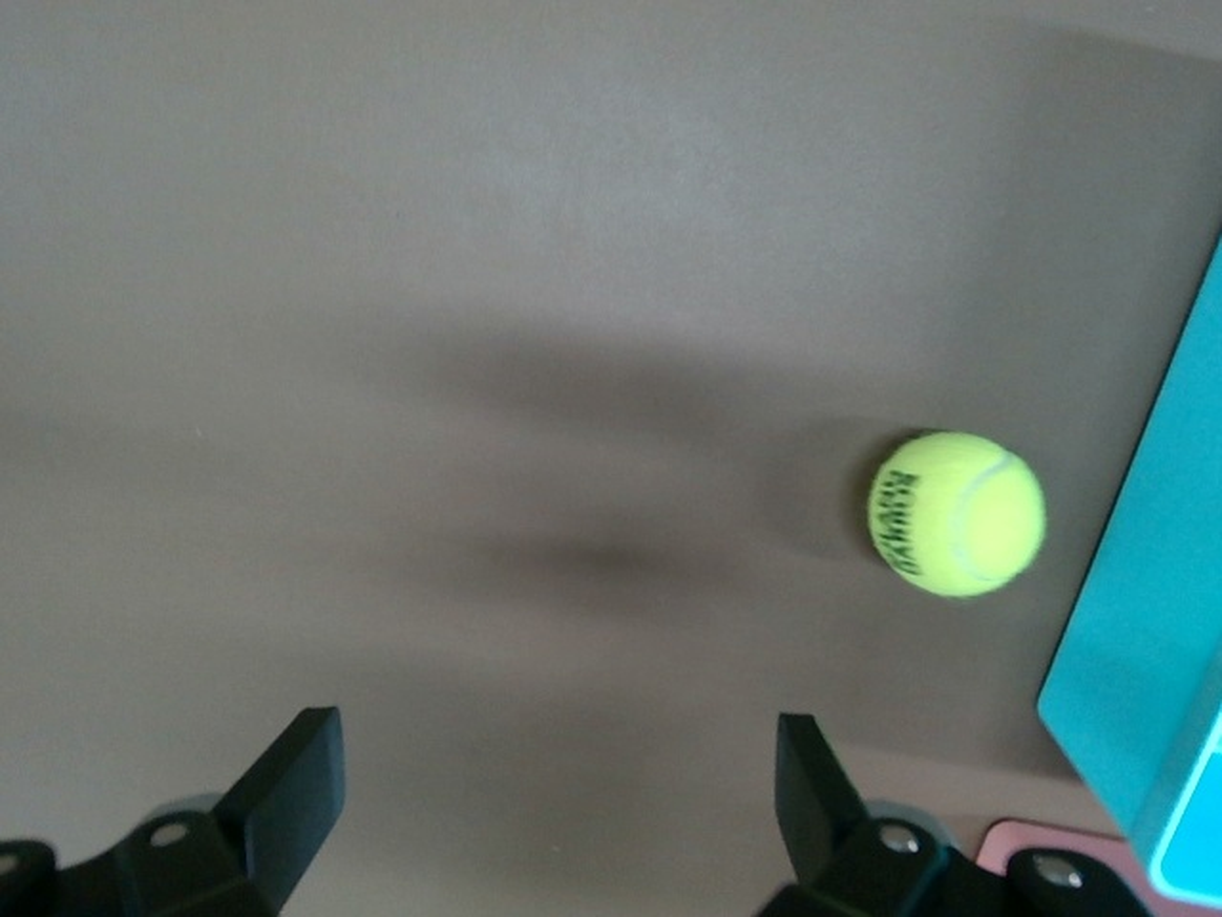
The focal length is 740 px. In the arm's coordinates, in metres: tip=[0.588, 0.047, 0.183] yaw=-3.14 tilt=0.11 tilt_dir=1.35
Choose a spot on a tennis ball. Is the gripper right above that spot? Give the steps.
Tennis ball: pixel (957, 501)
Where the gripper would land: (597, 501)
Gap right in the picture ≈ 0.142 m
Gap up in the picture ≈ 0.014 m
Picture right, in the arm's axes = (cos(yaw), sin(yaw)) = (cos(-3.14), sin(-3.14)) = (-1.000, -0.002)
Picture up, in the arm's axes = (-sin(yaw), cos(yaw)) = (0.002, -1.000)
Move = gap right * picture right + gap up * picture up = 0.142 * (-1.000, -0.002) + 0.014 * (0.002, -1.000) = (-0.142, -0.014) m
New position = tip + move = (0.588, 0.047) + (-0.142, -0.014) = (0.446, 0.033) m
Distance to move = sqrt((-0.142)^2 + (-0.014)^2) = 0.143 m
Lined up (within 0.02 m)? 0.143 >= 0.02, so no
